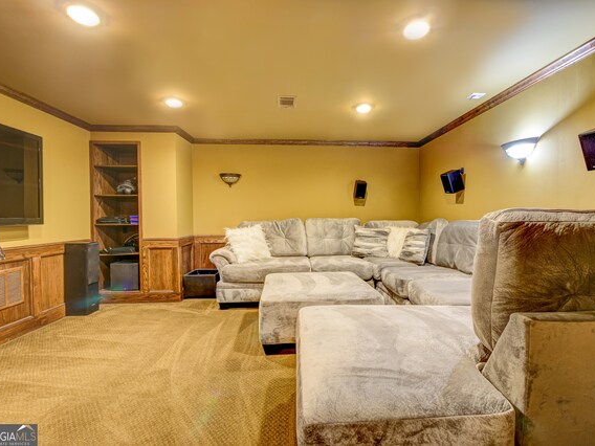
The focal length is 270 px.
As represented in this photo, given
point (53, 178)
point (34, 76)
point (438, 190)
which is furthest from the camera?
point (438, 190)

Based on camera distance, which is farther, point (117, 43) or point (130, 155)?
point (130, 155)

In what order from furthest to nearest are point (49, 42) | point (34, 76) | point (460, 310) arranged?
point (34, 76) > point (49, 42) > point (460, 310)

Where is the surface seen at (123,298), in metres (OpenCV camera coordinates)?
(-2.22, 0.97, 3.59)

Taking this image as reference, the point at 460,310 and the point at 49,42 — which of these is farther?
the point at 49,42

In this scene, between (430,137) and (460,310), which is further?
(430,137)

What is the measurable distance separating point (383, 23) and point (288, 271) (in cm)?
248

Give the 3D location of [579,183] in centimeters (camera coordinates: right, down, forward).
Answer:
(204, -28, 191)

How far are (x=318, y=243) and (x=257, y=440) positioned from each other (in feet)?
9.33

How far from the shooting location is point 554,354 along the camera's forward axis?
74 centimetres

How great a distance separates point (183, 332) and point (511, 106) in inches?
146

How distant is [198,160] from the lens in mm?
4340

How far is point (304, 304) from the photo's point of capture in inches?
79.2

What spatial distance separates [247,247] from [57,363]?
6.54 feet

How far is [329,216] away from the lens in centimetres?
453

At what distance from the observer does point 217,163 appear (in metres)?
4.36

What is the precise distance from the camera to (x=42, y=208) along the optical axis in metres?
2.77

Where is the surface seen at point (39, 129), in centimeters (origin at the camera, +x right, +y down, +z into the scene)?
(-264, -96, 291)

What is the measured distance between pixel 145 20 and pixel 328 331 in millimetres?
2051

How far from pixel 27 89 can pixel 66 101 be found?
0.99 feet

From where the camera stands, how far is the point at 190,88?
2.57 m

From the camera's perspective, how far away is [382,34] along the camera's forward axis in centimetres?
175

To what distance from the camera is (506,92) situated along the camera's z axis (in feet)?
8.24
